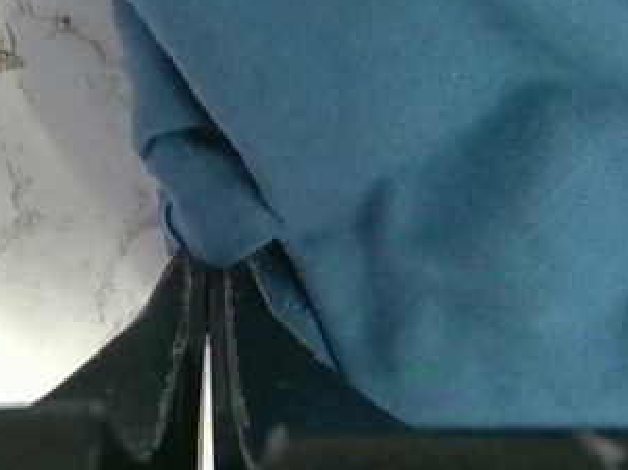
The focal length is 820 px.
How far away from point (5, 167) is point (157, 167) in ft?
0.153

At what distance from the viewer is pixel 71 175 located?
16.9cm

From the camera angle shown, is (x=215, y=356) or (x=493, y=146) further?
(x=493, y=146)

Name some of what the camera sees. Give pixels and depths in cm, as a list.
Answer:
- cloth (435, 11): 12.3 cm

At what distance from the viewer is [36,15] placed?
0.156 meters

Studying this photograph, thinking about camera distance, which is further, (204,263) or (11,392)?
(11,392)

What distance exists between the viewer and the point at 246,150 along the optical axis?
0.129 meters

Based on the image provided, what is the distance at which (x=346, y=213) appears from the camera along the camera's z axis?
0.141 meters

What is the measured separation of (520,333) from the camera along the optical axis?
15.4cm

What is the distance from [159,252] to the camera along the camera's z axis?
180 millimetres

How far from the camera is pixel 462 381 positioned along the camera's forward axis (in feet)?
0.527

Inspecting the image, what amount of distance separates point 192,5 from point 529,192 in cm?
6.4

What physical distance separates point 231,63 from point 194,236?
0.030 m

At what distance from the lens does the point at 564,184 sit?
140mm

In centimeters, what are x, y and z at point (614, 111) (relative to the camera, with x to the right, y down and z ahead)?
(4.8, -2.0, 13.7)

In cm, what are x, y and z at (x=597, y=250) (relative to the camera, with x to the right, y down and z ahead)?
(4.9, 0.2, 14.9)

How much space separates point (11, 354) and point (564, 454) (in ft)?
0.538

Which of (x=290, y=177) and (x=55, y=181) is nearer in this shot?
(x=290, y=177)
